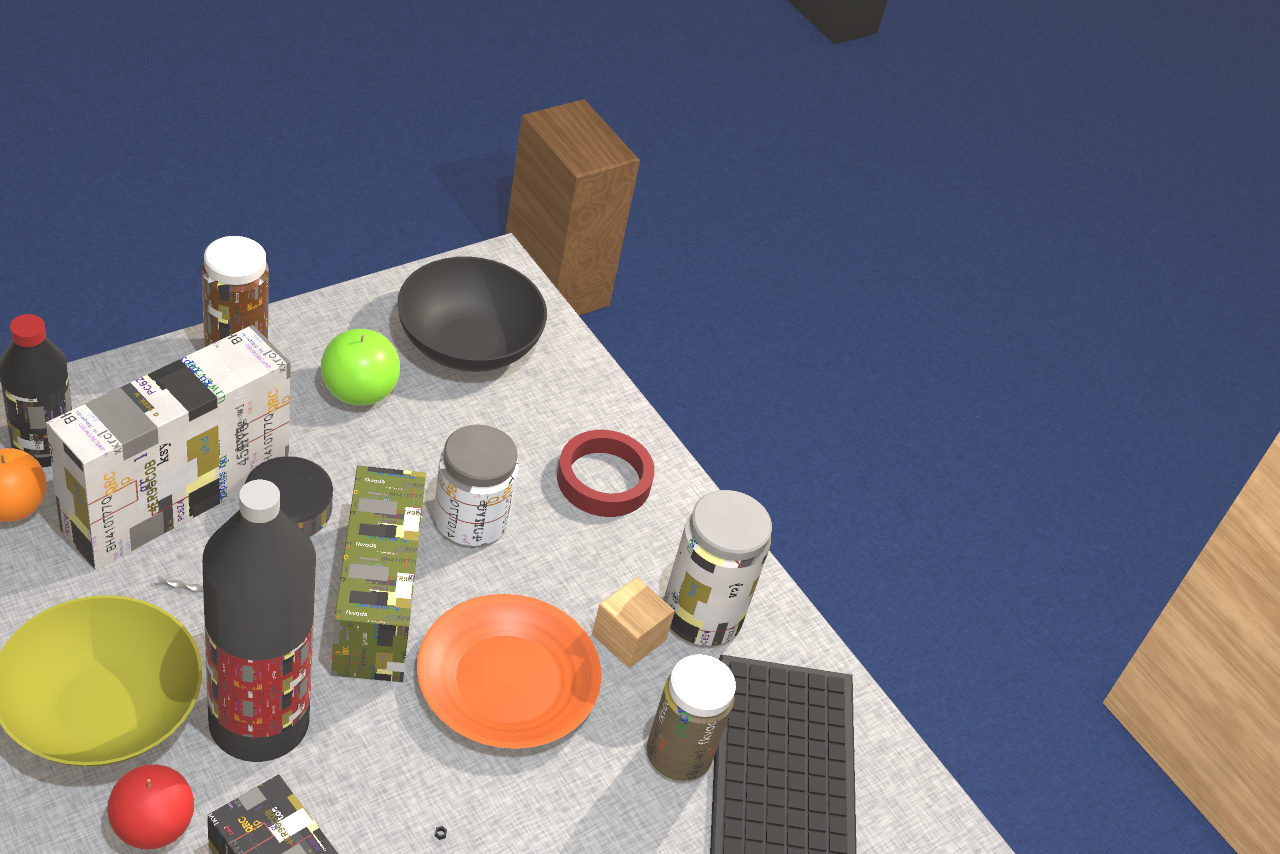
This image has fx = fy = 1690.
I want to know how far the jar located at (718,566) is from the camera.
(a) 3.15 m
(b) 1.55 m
b
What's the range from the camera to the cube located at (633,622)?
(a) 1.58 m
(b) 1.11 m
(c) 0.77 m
a
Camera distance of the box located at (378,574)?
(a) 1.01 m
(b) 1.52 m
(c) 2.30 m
b
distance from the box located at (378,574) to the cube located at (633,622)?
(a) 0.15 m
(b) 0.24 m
b
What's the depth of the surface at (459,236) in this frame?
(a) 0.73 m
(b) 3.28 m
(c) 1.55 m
b
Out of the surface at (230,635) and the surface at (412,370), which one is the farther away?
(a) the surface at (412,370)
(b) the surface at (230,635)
a
